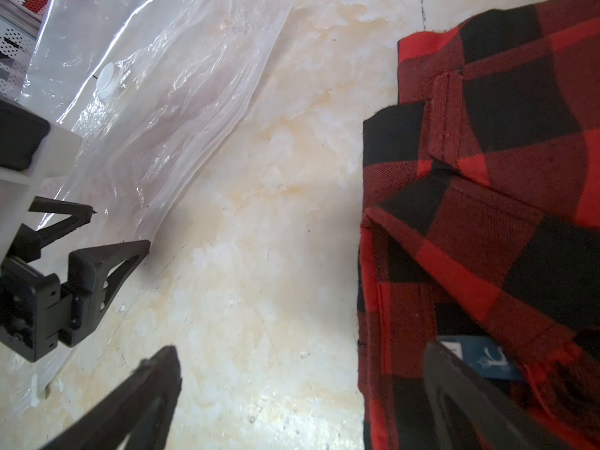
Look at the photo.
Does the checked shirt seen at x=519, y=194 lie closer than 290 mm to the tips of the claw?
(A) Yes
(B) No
(A) Yes
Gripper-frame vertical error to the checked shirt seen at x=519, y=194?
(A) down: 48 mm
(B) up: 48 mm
(B) up: 48 mm
